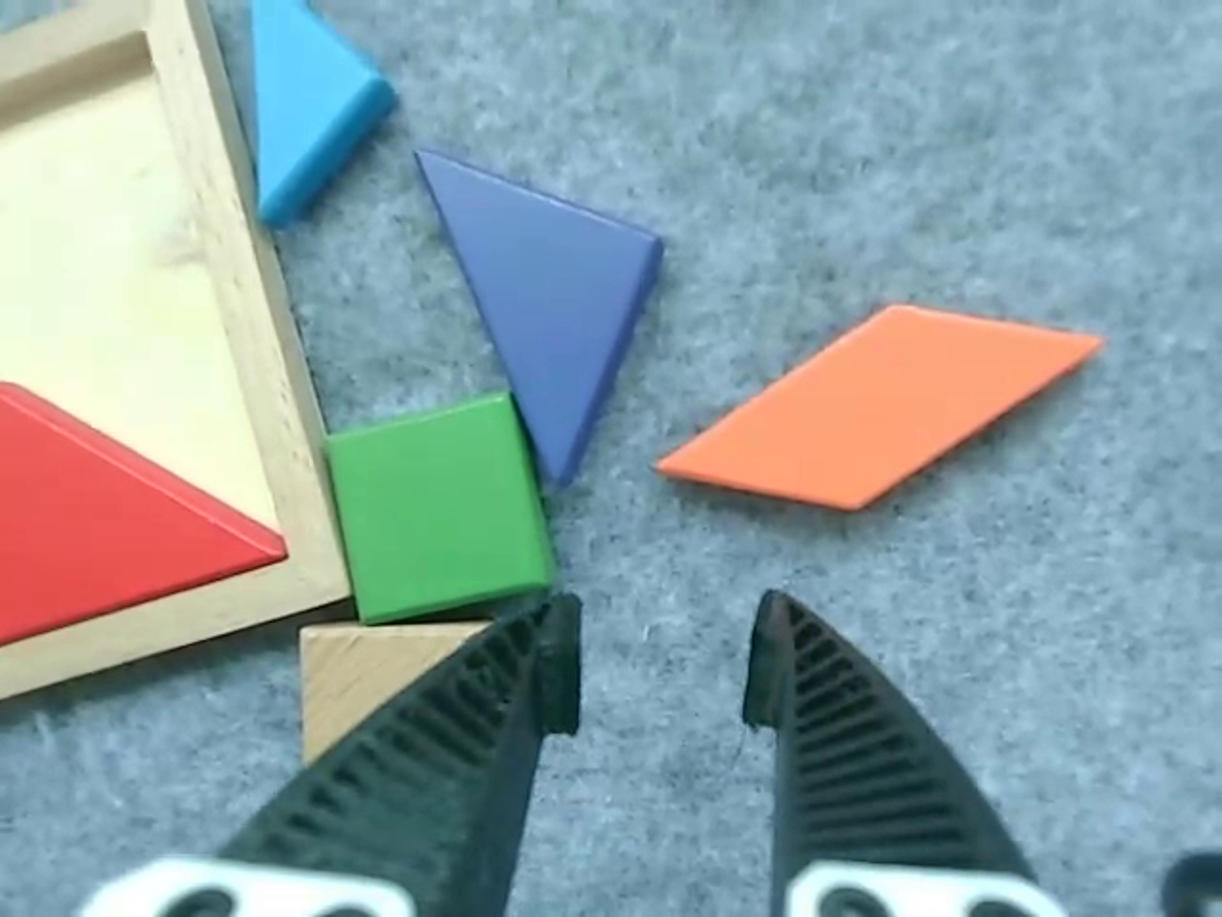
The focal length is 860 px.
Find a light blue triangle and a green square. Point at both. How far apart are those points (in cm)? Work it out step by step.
Light blue triangle: pixel (304, 96), depth: about 16.0 cm
Green square: pixel (436, 507), depth: about 15.6 cm
Offset in the image plane: about 8.0 cm
Depth offset = 16.0 - 15.6 = 0.4 cm
Distance = sqrt(offset in the image plane^2 + depth offset^2) = sqrt(8.0^2 + 0.4^2) = 8.0 cm
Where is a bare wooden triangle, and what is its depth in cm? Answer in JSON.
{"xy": [373, 681], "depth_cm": 15.7}
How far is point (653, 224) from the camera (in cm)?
16.2
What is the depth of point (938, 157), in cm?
15.6
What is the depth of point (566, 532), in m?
0.164
